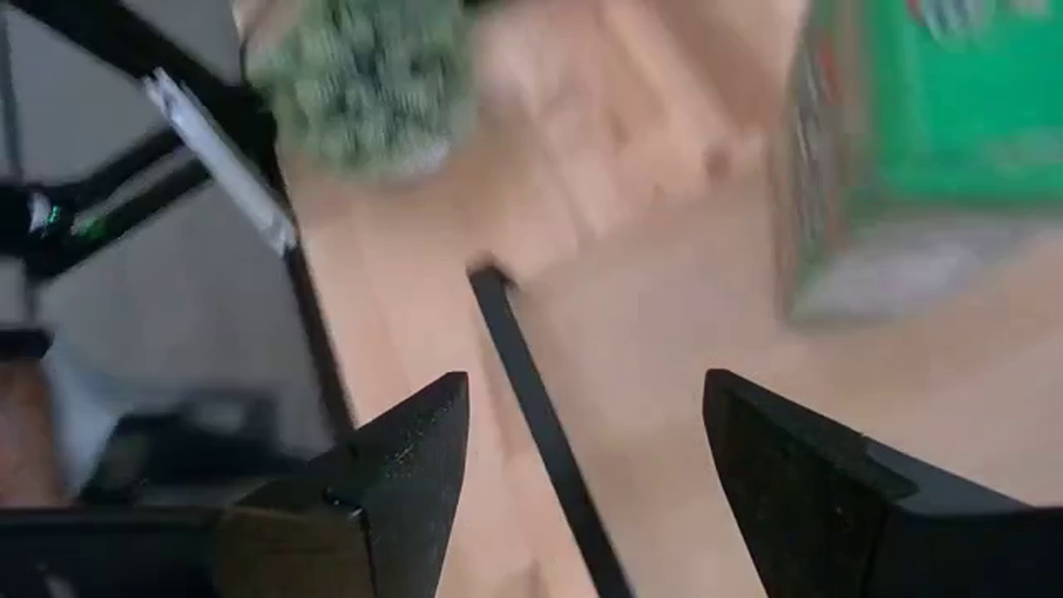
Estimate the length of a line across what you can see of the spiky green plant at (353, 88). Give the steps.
Actual size ~ 13.7 cm
Edges: (259, 88), (470, 88)
Apparent size = 470 - 259 = 211 px
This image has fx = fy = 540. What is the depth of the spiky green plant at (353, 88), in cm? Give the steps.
Depth = focal length * actual size / apparent size = 540 * 13.7 / 211 = 35.1 cm
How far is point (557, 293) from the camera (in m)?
0.25
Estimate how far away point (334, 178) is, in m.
0.47
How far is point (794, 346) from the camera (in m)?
0.21
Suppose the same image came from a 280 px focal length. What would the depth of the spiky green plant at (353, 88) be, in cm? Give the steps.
Depth = focal length * actual size / apparent size = 280 * 13.7 / 211 = 18.2 cm
